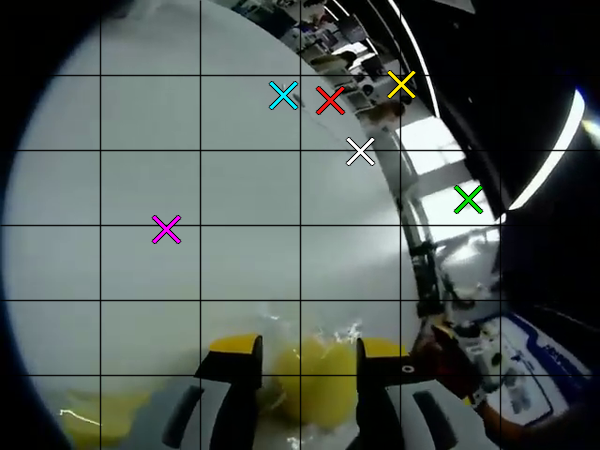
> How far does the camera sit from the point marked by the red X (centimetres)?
59.0 cm.
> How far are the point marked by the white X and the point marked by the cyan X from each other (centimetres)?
41.1 cm.
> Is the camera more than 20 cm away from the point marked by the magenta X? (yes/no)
No.
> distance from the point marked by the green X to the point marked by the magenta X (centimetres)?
502.8 cm.
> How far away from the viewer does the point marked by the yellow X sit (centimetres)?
396.2 cm.
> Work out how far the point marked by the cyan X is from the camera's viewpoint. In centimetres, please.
29.3 cm.
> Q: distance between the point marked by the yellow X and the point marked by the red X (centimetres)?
597.6 cm.
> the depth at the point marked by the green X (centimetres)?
335.2 cm.
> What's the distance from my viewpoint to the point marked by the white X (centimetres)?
63.1 cm.
